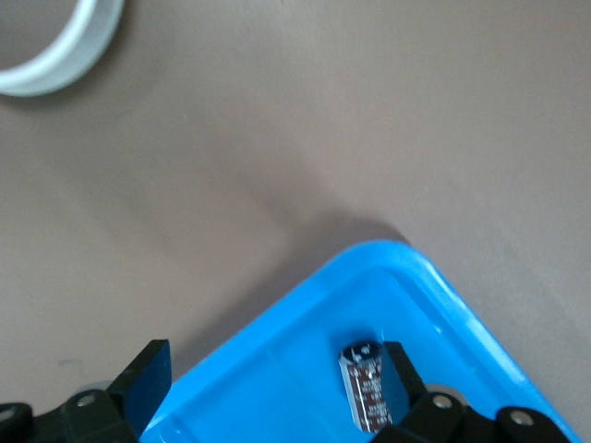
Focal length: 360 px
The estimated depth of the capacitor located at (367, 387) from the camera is 20.8 cm.
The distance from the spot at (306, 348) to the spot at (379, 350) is 4.9 cm.
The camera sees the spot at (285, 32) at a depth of 21.0 cm.
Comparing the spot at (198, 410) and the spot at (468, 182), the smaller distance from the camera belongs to the spot at (468, 182).
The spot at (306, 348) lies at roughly 24.0 cm from the camera.
